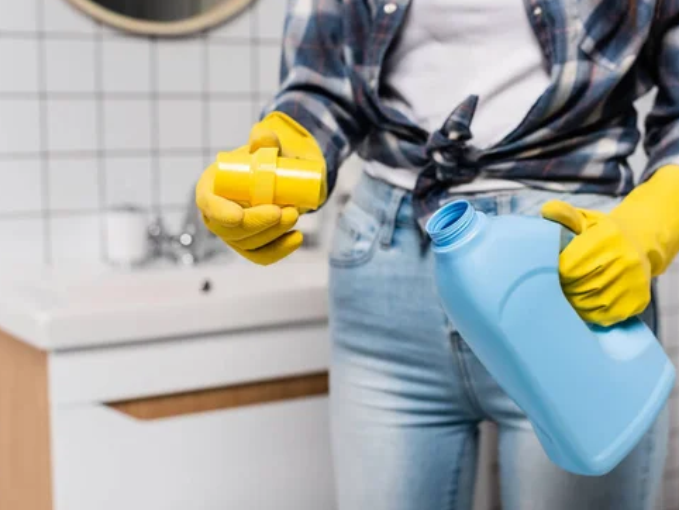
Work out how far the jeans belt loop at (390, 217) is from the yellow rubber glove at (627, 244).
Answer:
A string stretched from the jeans belt loop at (390, 217) to the yellow rubber glove at (627, 244) would measure 0.34 m.
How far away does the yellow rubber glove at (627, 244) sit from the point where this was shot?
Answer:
The yellow rubber glove at (627, 244) sits 1.61 m from the camera.
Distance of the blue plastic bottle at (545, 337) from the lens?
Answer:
The distance from the camera to the blue plastic bottle at (545, 337) comes out to 1.59 m.
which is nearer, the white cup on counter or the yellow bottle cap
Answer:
Of the white cup on counter and the yellow bottle cap, the one in front from the camera's view is the yellow bottle cap.
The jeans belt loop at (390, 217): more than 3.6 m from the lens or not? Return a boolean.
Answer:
false
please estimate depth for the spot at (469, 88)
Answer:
The depth at the spot at (469, 88) is 1.85 m.
